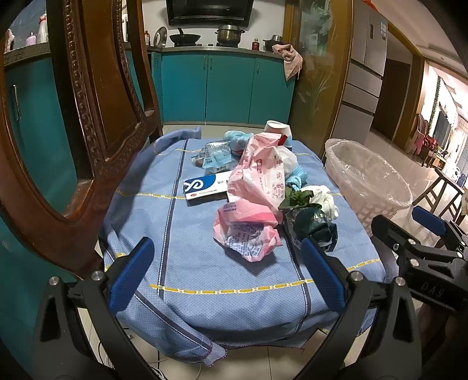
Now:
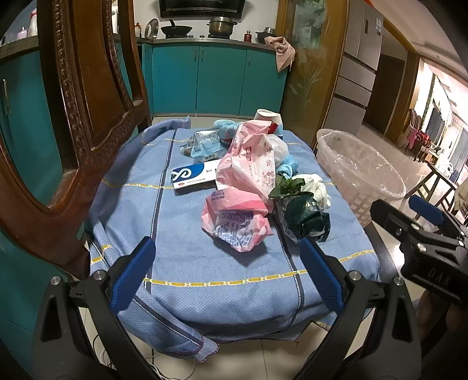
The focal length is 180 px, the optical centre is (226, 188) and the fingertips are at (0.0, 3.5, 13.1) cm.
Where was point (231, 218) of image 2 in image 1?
[243, 229]
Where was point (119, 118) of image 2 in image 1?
[132, 129]
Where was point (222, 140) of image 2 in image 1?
[233, 152]
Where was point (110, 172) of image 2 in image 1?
[123, 181]
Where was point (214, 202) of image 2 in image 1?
[226, 214]
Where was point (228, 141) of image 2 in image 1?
[239, 153]
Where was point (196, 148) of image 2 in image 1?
[208, 159]
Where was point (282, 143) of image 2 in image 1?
[291, 155]
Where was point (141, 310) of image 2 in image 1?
[153, 316]
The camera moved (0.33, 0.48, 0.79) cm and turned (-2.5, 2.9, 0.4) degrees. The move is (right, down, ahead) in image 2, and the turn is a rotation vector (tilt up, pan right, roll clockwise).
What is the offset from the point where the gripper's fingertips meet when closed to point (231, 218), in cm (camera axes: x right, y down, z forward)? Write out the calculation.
In image 1: (243, 229)
Lens distortion: small
Corrected for the turn = (243, 229) rotated by (2.5, -2.9, -0.4) degrees = (234, 221)
Shift in x = 234 - 231 = 3 px, too small to triangulate
Depth by eye: about 19.5 cm
Right of the camera = (x - centre x) * depth / focal length = (231 - 226) * 19.5 / 180 = 0.5 cm
Down from the camera = (y - centre y) * depth / focal length = (218 - 188) * 19.5 / 180 = 3.2 cm
Offset = (right, down, depth) - fingertips = (0.5, 3.2, 19.5) - (0.0, 3.5, 13.1) = (0.5, -0.3, 6.4) cm
Would the fingertips close on that exact spot? no
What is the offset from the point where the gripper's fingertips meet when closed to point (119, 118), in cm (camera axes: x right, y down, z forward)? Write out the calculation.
In image 1: (132, 129)
Lens distortion: too large to triangulate
Depth by eye: about 24.8 cm
Right of the camera: about -18.0 cm
Down from the camera: about -11.7 cm
Offset = (right, down, depth) - fingertips = (-18.0, -11.7, 24.8) - (0.0, 3.5, 13.1) = (-18.0, -15.2, 11.7) cm
Would the fingertips close on that exact spot? no
